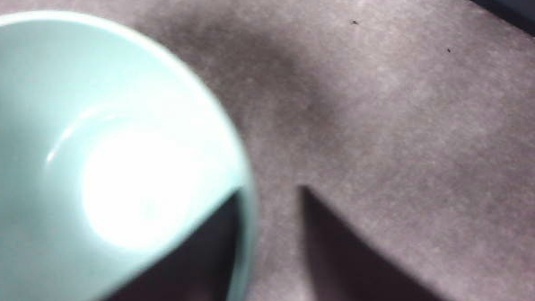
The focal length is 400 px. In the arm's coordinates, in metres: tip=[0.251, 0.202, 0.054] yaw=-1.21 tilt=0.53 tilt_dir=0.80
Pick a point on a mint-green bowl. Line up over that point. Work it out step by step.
Mint-green bowl: at (109, 153)
Where the gripper would land: (289, 190)
Offset right in the picture ≈ -0.072 m
Offset up in the picture ≈ 0.012 m
Picture right, in the arm's axes = (cos(yaw), sin(yaw)) = (cos(-1.21), sin(-1.21)) = (0.353, -0.936)
Picture up, in the arm's axes = (-sin(yaw), cos(yaw)) = (0.936, 0.353)
Move = offset right × picture right + offset up × picture up = -0.072 × (0.353, -0.936) + 0.012 × (0.936, 0.353) = (-0.014, 0.072) m
Target = tip + move = (0.251, 0.202) + (-0.014, 0.072) = (0.237, 0.274) m
Length of the move = √((-0.014)² + 0.072²) = 0.073 m
Lined up already (within 0.02 m)? 0.073 ≥ 0.02, so no
